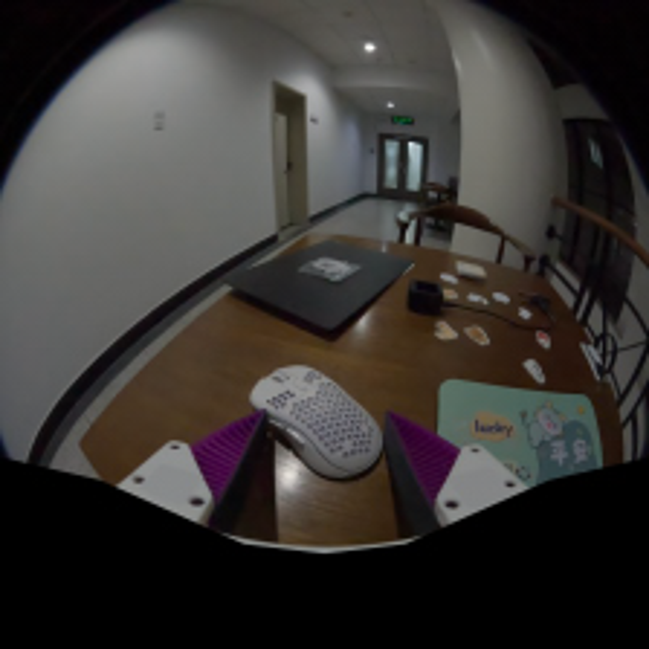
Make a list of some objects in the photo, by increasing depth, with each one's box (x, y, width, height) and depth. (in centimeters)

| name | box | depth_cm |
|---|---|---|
| small paper sticker | [524, 359, 21, 23] | 24.4 |
| small paper sticker | [464, 324, 26, 21] | 30.9 |
| small paper sticker | [435, 322, 23, 20] | 31.4 |
| black charger | [409, 281, 34, 35] | 34.1 |
| black laptop | [226, 240, 185, 93] | 39.3 |
| wooden chair | [397, 203, 139, 69] | 104.8 |
| glass double door | [377, 133, 52, 67] | 530.4 |

